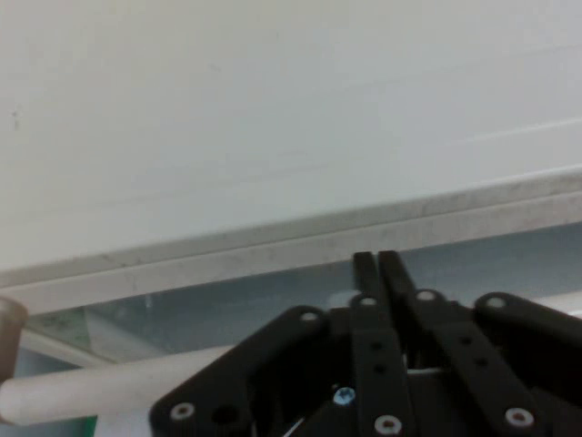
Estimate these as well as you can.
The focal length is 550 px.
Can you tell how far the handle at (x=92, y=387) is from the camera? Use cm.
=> 20.6
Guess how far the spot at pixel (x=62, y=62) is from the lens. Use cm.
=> 23.9
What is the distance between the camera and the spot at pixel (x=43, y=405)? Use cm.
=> 19.9
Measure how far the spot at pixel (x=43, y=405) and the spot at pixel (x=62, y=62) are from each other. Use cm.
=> 14.1
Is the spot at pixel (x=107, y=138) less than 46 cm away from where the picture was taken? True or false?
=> True
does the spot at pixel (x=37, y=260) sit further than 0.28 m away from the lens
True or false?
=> False
